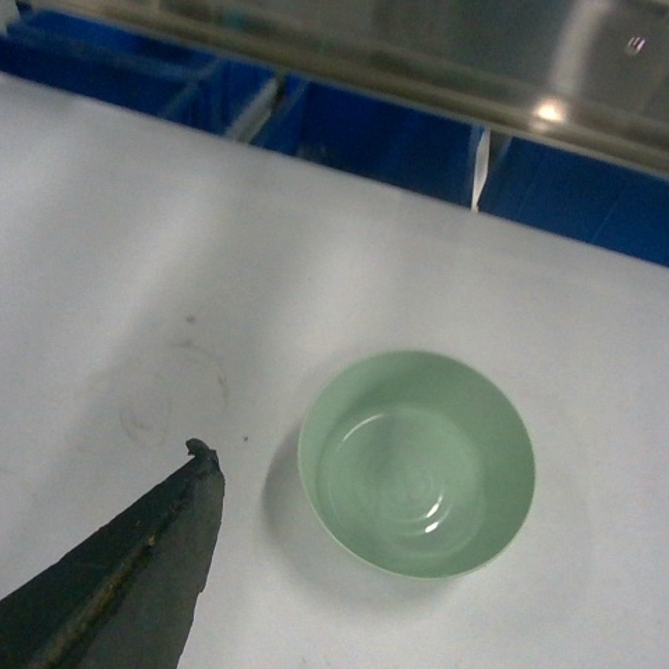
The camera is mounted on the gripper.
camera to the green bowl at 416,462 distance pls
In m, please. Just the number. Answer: 0.318
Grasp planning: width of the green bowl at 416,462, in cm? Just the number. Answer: 11.7
